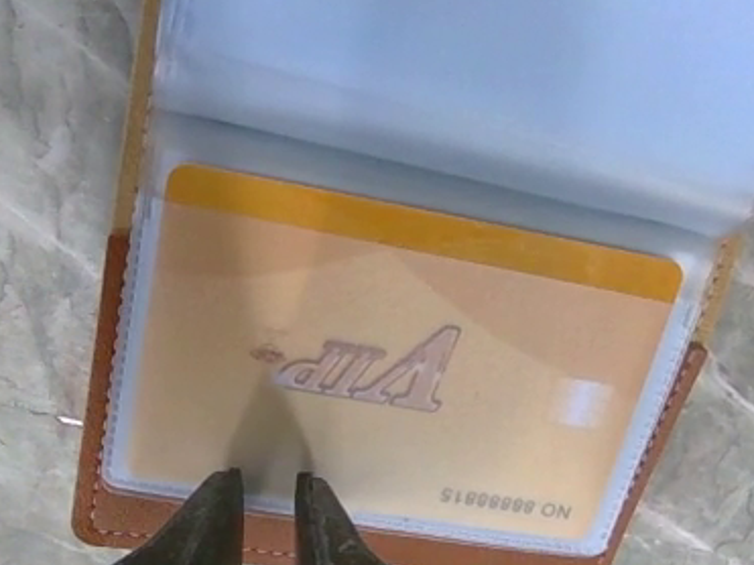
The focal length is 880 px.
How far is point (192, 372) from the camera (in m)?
0.145
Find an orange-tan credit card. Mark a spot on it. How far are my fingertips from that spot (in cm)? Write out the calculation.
Where the fingertips would meet: pixel (268, 492), depth ≈ 14.9 cm
Orange-tan credit card: pixel (399, 348), depth ≈ 14.5 cm
Forward = object depth - fingertip depth = 14.5 - 14.9 = -0.4 cm
Right of the fingertips ≈ 2.2 cm
Down from the fingertips ≈ -2.4 cm
Total distance = √(forward² + right² + down²) = √((-0.4)² + 2.2² + (-2.4)²) = 3.3 cm
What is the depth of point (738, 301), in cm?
15.9
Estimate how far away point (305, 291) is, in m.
0.140
